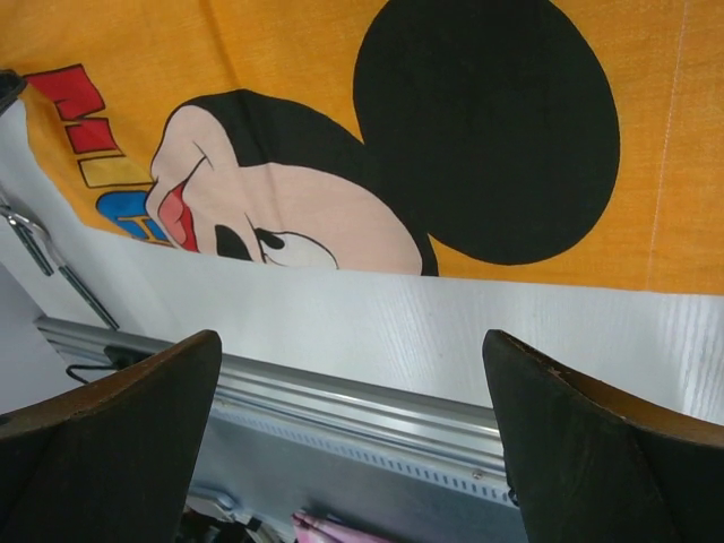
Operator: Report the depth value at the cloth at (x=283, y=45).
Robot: 0.252 m
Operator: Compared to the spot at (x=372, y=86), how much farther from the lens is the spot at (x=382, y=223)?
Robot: 0.058 m
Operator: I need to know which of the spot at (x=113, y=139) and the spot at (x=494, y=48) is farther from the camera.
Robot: the spot at (x=113, y=139)
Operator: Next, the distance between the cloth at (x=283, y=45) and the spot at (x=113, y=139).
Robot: 0.195 m
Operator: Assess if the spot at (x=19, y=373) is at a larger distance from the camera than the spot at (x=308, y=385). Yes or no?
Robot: yes
